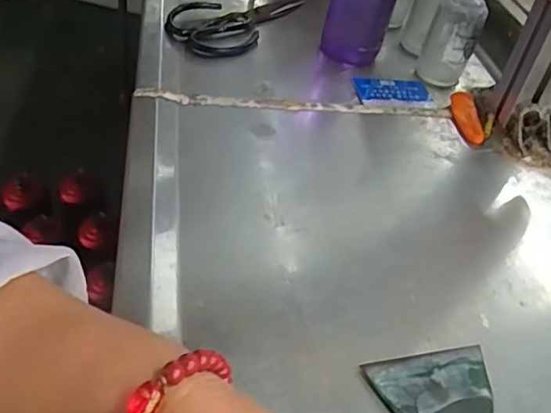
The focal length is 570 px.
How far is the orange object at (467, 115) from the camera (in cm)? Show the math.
Opposite edges: (456, 91), (475, 146)
Physical size ≈ 6.1 cm
Size in the image = √((475 - 456)² + (146 - 91)²) = 58 px
Distance = focal length × physical size / size in the image = 570 × 6.1 / 58 = 59.9 cm
